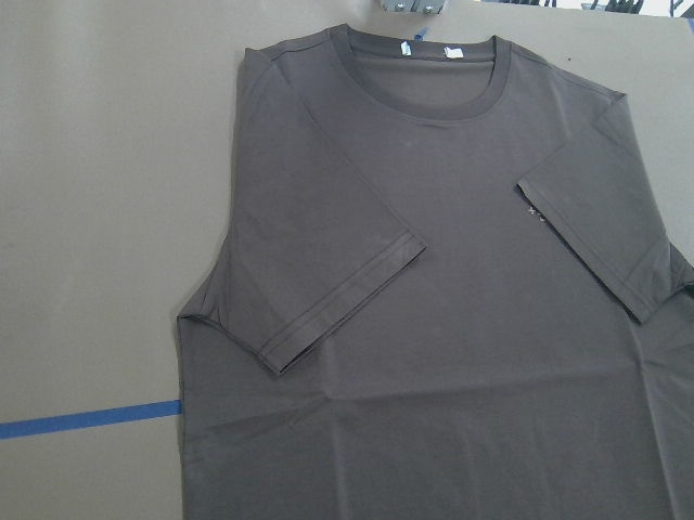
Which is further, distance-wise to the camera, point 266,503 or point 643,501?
point 643,501

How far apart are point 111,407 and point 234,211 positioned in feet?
0.54

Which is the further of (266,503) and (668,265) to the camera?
(668,265)

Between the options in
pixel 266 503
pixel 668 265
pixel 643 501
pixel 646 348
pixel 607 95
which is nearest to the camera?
pixel 266 503

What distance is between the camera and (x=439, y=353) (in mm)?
393

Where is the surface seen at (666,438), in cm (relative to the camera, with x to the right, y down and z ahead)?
(26.1, 14.4, 41.1)

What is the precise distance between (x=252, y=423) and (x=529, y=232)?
0.29 meters

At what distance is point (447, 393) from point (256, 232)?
193 mm

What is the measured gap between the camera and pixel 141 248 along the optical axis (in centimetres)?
37.3

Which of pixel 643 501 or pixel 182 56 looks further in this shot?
pixel 182 56

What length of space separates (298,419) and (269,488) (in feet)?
0.15

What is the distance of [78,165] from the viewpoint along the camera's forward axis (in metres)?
0.38

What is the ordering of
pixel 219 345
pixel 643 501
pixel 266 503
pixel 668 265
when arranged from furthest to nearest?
pixel 668 265 > pixel 643 501 > pixel 219 345 > pixel 266 503

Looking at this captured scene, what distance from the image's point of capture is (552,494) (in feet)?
1.23

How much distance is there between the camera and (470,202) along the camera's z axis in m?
0.45

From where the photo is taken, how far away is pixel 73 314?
0.35 m

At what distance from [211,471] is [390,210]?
241 millimetres

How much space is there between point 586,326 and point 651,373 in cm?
6.8

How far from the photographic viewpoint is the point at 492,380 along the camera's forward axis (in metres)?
0.40

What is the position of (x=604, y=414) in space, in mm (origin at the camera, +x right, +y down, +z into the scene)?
(208, 122, 407)

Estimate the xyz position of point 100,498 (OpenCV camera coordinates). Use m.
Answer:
(-0.154, 0.148, 0.314)

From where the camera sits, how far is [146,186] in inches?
15.34

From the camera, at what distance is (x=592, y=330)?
0.43 meters
